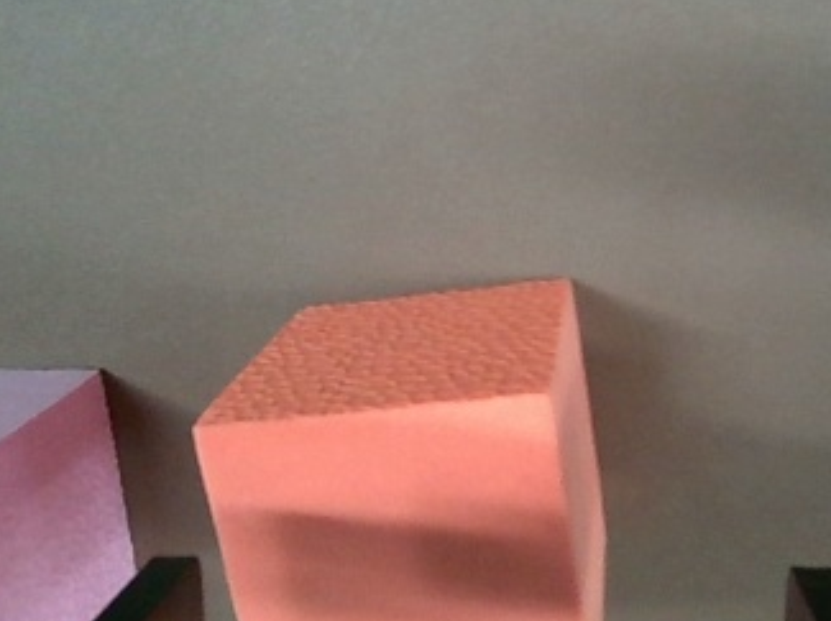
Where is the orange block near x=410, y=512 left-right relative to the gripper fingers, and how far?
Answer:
That's 0.013 m to the left.
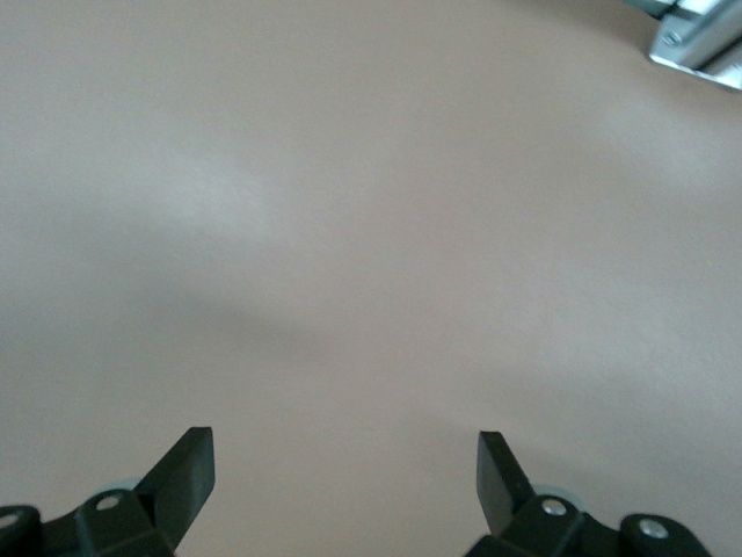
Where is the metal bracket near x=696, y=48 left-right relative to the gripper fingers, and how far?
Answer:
That's 0.276 m to the right.
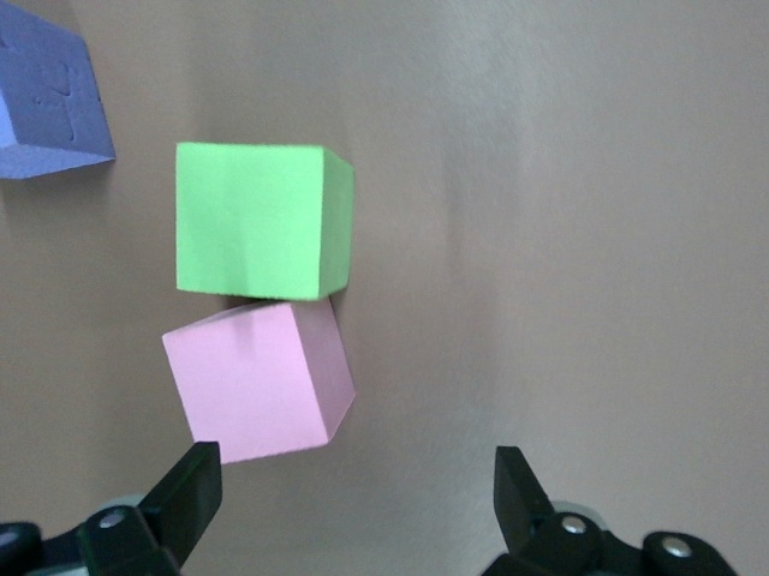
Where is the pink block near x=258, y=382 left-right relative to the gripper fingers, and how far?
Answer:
That's 0.045 m to the left.
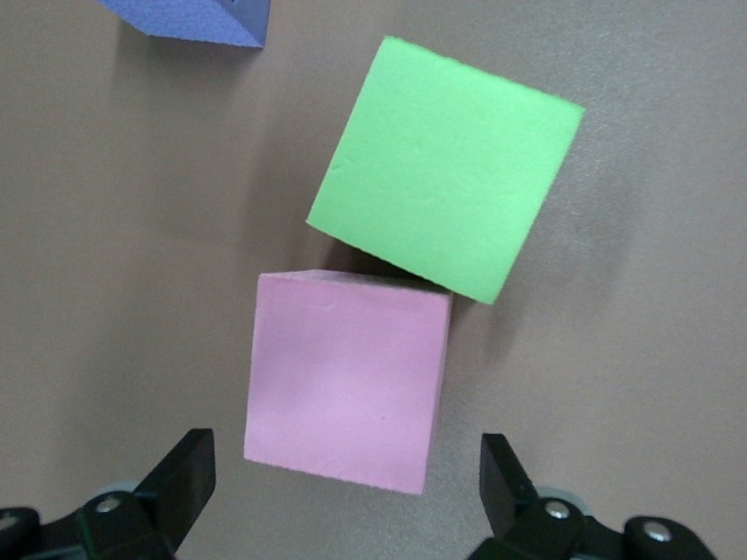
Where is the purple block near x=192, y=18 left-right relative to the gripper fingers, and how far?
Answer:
That's 0.063 m to the left.
